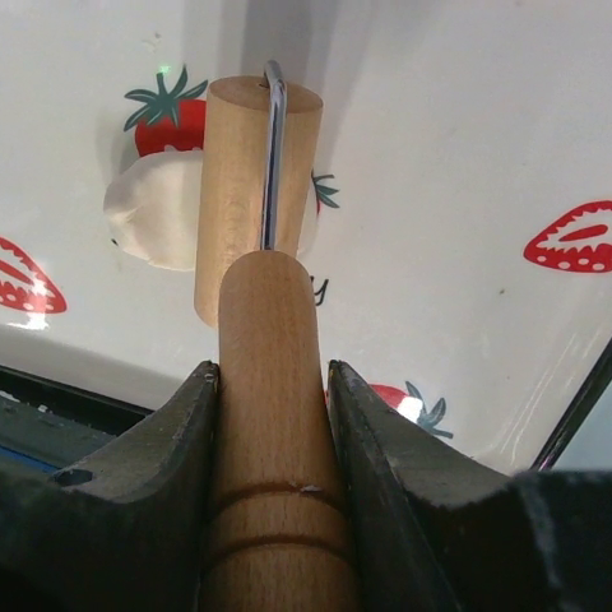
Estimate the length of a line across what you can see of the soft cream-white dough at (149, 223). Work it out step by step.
Actual span ~ 5.0 cm
Endpoints: (147, 261), (155, 154)
Apparent span = sqrt((155 - 147)**2 + (261 - 154)**2) = 107 px
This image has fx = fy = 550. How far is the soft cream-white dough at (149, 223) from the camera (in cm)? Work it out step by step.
Distance from the camera = focal length * actual span / apparent span = 550 * 5.0 / 107 = 25.7 cm
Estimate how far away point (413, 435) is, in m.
0.094
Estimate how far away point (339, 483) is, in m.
0.106
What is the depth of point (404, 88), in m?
0.199
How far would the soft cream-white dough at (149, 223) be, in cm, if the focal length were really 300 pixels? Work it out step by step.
Distance from the camera = focal length * actual span / apparent span = 300 * 5.0 / 107 = 14.0 cm
